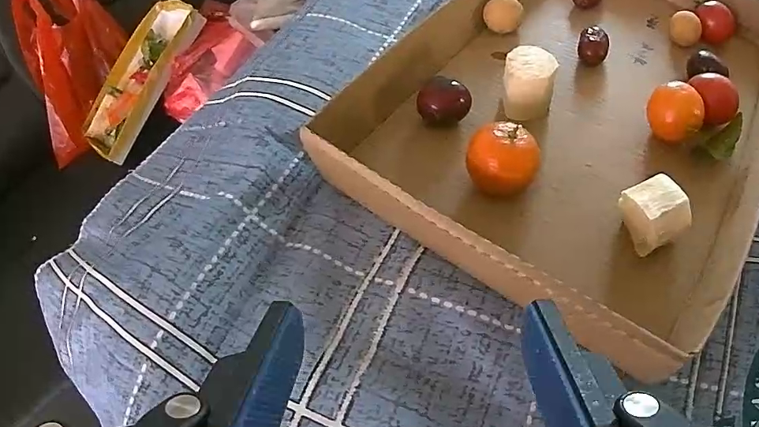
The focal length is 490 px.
1. To reach the dark cherry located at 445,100, does the red tomato located at 717,18 need to go left or right, judging by the image? Return JSON.
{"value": "left"}
2. For grasp planning: is the width of the dark cherry more than 1 cm? Return JSON.
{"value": true}
3. Seen from the wrist camera, is moving the red tomato located at 717,18 toward the cardboard tray located at 555,242 a move to the right or to the left? Return JSON.
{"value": "left"}
4. To get to the red tomato located at 717,18, does the dark cherry need to travel up or down in the frame? Return JSON.
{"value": "up"}
5. To get the cardboard tray located at 555,242 onto the dark cherry, is the required image direction down or up? Return JSON.
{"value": "up"}
